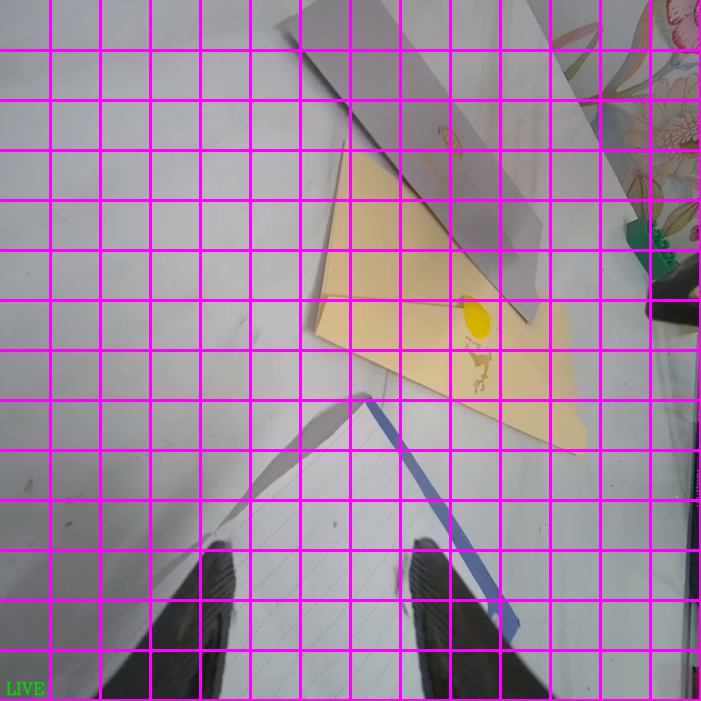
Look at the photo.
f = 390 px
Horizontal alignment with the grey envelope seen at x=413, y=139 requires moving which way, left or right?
Right.
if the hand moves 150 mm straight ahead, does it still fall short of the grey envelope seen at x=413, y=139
Yes.
